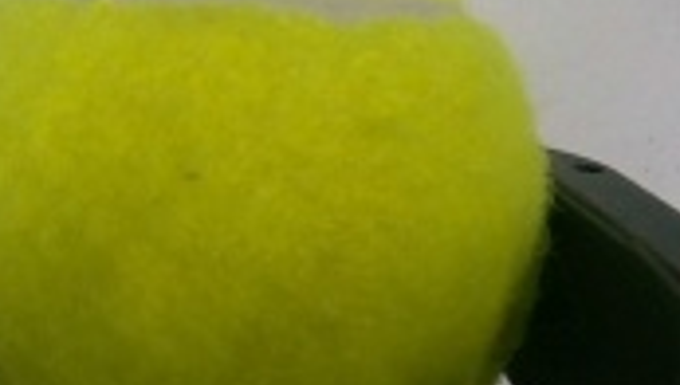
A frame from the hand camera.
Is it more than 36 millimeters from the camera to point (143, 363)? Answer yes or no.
Yes

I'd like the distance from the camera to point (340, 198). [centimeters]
7.2 centimeters

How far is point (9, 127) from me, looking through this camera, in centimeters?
7.0 centimeters

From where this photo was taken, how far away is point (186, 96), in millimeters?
70 millimeters

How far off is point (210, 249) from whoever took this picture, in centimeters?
6.9 centimeters

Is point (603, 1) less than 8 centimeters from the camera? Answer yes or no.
No

